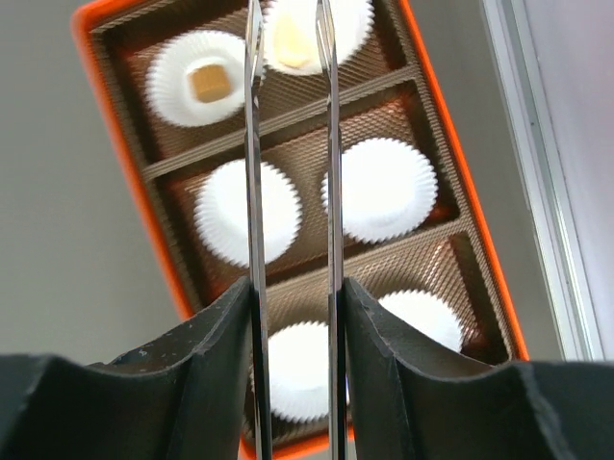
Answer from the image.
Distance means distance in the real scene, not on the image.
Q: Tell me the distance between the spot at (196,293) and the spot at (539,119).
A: Approx. 297 millimeters
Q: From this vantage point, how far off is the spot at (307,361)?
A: Approx. 268 millimeters
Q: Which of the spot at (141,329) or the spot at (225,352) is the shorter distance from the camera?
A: The spot at (225,352)
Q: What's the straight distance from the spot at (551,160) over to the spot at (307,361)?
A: Approx. 249 millimeters
